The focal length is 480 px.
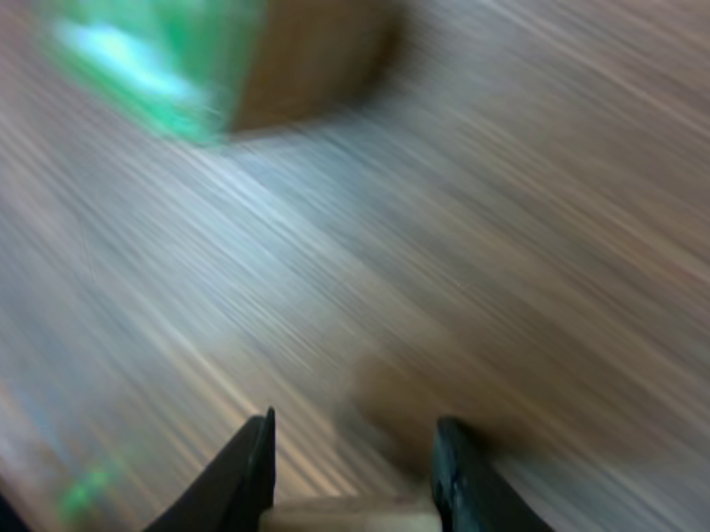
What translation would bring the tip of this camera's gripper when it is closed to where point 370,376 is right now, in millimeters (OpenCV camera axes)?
(3, -12, 4)

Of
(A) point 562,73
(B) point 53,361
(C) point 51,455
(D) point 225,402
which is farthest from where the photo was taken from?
(C) point 51,455

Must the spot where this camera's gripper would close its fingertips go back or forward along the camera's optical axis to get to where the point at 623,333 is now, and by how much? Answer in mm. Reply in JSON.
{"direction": "back", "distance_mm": 23}

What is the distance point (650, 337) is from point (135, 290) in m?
0.121

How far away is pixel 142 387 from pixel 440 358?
102 millimetres

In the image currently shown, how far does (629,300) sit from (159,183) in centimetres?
9.9

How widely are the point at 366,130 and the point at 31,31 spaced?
95 millimetres

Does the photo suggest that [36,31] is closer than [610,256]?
No

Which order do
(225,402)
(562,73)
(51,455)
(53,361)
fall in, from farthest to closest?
1. (51,455)
2. (53,361)
3. (225,402)
4. (562,73)

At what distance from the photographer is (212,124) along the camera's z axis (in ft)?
0.207

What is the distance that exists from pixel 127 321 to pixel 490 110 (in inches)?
4.59

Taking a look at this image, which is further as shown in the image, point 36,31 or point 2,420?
point 2,420

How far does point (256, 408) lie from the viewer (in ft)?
0.402

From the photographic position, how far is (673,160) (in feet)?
0.202

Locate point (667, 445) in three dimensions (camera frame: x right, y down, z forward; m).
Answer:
(0.049, 0.028, 0.074)

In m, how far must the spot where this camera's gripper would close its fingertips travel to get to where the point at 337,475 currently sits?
0.026

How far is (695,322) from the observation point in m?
0.066

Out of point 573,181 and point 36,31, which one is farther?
point 36,31

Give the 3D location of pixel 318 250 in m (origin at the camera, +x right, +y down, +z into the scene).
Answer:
(-0.007, -0.003, 0.095)

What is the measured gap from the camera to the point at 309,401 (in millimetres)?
111

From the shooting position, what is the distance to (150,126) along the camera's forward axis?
0.353 feet

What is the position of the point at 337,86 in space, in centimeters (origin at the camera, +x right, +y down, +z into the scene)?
(-0.3, -3.0, 8.1)

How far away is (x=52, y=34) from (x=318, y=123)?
0.077m

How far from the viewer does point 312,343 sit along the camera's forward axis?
10.5 cm

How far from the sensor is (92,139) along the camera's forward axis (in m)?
0.119

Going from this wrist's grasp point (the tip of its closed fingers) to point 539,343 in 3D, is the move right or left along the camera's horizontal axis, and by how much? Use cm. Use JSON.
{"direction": "right", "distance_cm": 3.0}

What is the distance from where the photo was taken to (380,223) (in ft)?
0.283
